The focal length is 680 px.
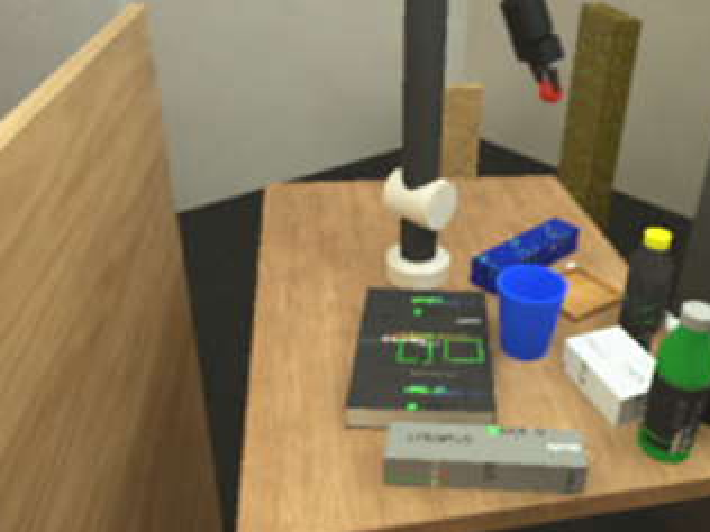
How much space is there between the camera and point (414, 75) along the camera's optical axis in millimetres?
787

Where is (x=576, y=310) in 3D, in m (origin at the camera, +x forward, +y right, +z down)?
(0.865, 0.292, 0.060)

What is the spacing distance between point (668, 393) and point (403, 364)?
0.913 feet

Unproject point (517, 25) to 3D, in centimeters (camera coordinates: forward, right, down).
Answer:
(99.6, 24.8, -36.7)

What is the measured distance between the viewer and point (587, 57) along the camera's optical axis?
2.100 meters

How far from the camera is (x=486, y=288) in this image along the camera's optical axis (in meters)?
0.912

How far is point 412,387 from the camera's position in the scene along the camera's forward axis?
71.6cm

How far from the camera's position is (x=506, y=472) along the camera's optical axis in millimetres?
615

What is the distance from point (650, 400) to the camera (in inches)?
24.82

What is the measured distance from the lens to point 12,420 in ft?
1.893

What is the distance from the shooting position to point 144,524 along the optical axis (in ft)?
3.160

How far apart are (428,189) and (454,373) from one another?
0.245m

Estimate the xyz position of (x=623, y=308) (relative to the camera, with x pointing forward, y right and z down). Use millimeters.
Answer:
(819, 340, 55)

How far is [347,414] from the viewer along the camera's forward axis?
2.301 feet

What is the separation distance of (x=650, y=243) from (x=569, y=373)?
0.184m
